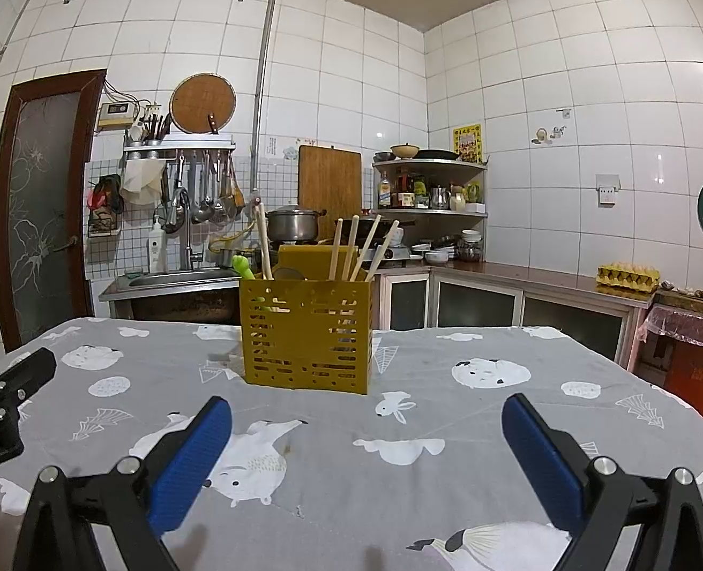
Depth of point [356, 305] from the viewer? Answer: The distance between the lens and point [356, 305] is 35.2 centimeters.
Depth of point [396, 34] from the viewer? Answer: The distance between the lens and point [396, 34] is 204.8 centimeters.
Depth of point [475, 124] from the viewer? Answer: The distance between the lens and point [475, 124] is 197.1 centimeters.
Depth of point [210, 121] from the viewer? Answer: The distance between the lens and point [210, 121] is 148.6 centimeters.
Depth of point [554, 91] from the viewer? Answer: The distance between the lens and point [554, 91] is 142.8 centimeters.
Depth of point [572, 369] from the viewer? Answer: The distance between the lens and point [572, 369] is 39.0 centimeters.
